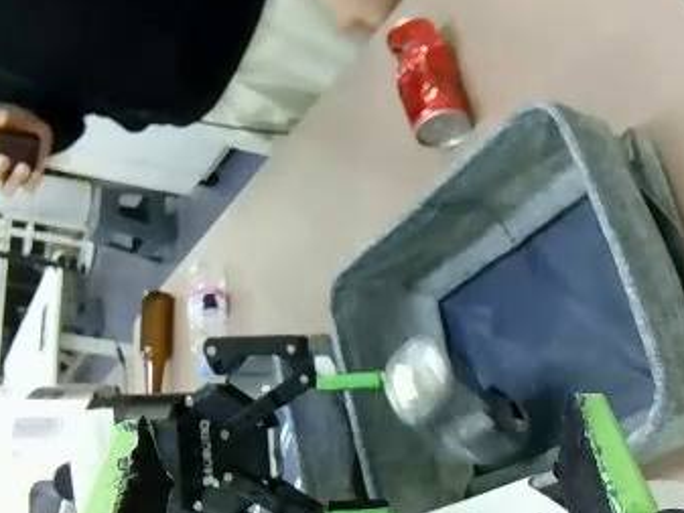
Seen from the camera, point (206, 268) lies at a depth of 45.4 in.
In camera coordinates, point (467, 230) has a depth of 22.7 in.
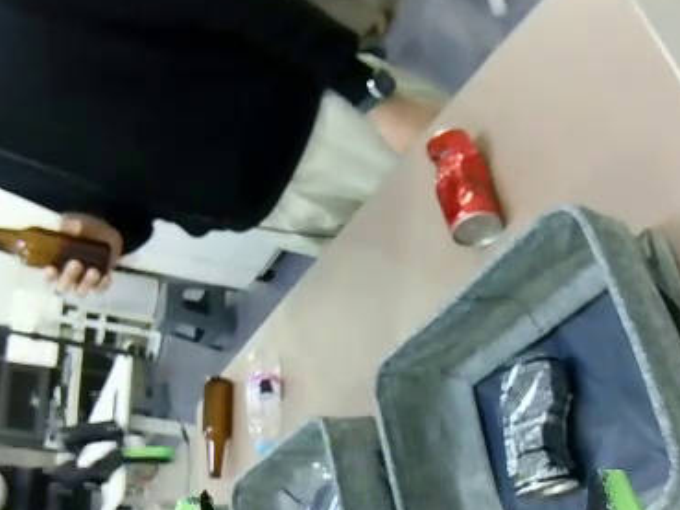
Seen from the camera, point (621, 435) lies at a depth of 18.3 in.
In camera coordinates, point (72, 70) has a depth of 31.3 in.
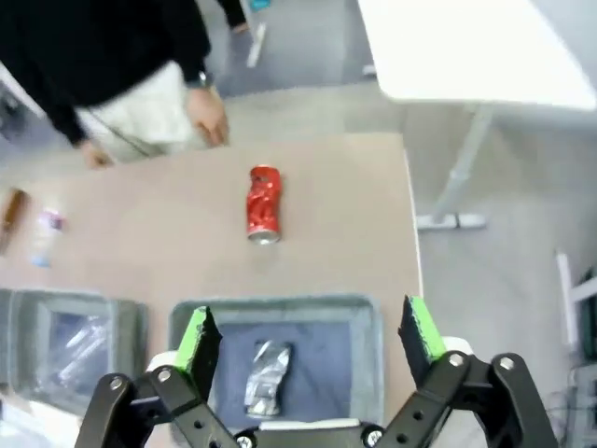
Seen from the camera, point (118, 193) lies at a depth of 26.3 in.
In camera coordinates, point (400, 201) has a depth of 21.7 in.
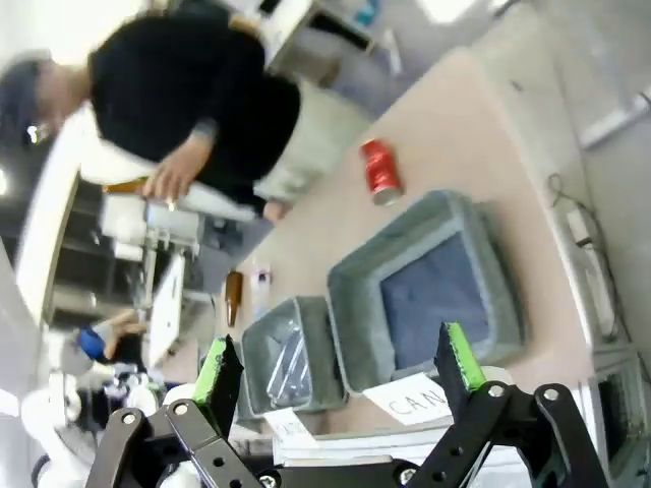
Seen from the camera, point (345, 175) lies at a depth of 32.7 in.
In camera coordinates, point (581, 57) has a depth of 42.6 in.
